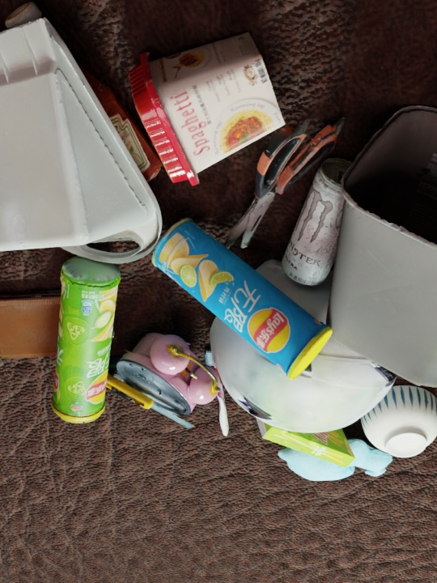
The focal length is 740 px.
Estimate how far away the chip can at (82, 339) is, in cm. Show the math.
Opposite edges: (91, 260), (72, 423)
Real size across the view ≈ 20.8 cm
Apparent size = √((91 − 72)² + (423 − 260)²) = 164 px
Depth = focal length × real size ÷ apparent size = 740 × 20.8 ÷ 164 = 93.9 cm
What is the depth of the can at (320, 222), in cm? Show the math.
Opposite edges: (344, 159), (300, 284)
Real size across the view ≈ 15.0 cm
Apparent size = √((344 − 300)² + (284 − 159)²) = 133 px
Depth = focal length × real size ÷ apparent size = 740 × 15.0 ÷ 133 = 83.5 cm
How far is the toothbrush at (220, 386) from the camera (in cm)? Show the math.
Opposite edges: (208, 350), (228, 434)
Real size across the view ≈ 12.6 cm
Apparent size = √((228 − 208)² + (434 − 350)²) = 86 px
Depth = focal length × real size ÷ apparent size = 740 × 12.6 ÷ 86 = 108.4 cm
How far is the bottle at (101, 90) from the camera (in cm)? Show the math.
Opposite edges: (16, 10), (160, 168)
Real size across the view ≈ 21.6 cm
Apparent size = √((160 − 16)² + (168 − 10)²) = 214 px
Depth = focal length × real size ÷ apparent size = 740 × 21.6 ÷ 214 = 74.7 cm
